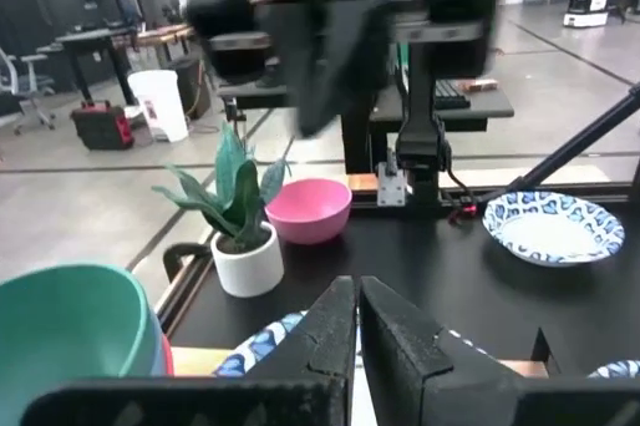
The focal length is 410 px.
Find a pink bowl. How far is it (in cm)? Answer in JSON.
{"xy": [309, 207], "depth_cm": 72.5}
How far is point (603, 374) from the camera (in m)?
0.38
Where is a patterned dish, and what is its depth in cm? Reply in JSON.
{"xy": [553, 227], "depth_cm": 63.8}
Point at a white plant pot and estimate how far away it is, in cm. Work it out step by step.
Position in the image: (248, 270)
Edge pixels: (217, 269), (281, 253)
Span in the image = √((281 - 217)² + (269 - 253)²) = 66 px
Real span ≈ 9.5 cm
Distance = focal length · real span / span in the image = 410 · 9.5 / 66 = 59.0 cm
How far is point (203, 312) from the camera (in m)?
0.57
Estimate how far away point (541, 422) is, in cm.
3.6
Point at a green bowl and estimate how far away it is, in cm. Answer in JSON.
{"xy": [51, 329], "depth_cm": 24.6}
